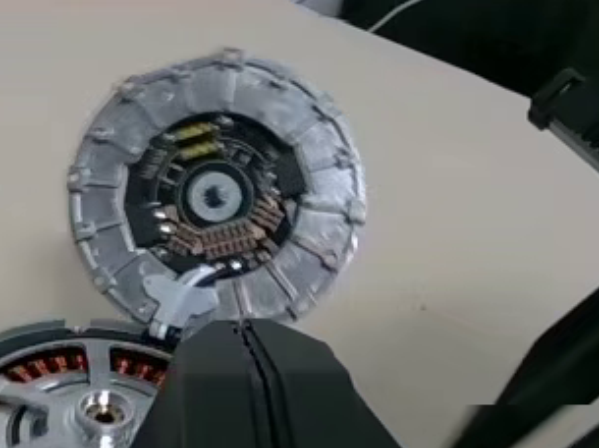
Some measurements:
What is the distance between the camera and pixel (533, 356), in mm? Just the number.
189
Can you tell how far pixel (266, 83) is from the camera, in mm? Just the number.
216
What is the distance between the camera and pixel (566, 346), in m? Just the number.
0.185
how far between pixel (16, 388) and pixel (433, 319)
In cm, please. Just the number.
18.0
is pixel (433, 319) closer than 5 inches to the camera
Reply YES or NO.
NO
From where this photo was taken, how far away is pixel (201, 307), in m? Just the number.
0.215
